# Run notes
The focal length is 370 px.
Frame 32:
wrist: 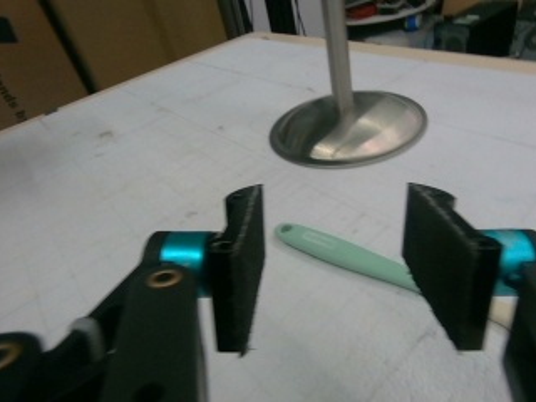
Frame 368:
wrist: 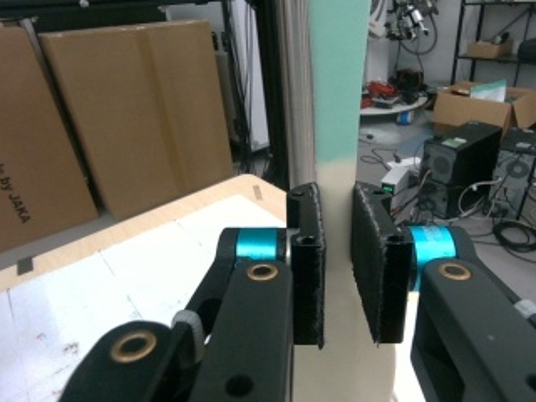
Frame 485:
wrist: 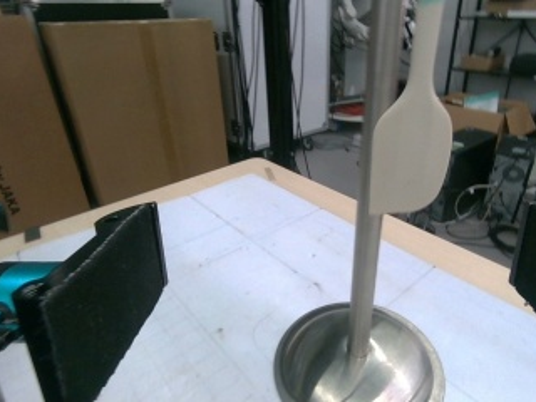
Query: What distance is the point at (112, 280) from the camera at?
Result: 7 centimetres
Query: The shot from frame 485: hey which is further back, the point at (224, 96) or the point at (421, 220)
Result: the point at (224, 96)
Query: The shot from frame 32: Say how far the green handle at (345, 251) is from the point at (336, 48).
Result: 18 centimetres
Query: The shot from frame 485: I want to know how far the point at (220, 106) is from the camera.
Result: 209 centimetres
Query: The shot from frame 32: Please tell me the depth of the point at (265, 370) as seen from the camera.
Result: 17 centimetres
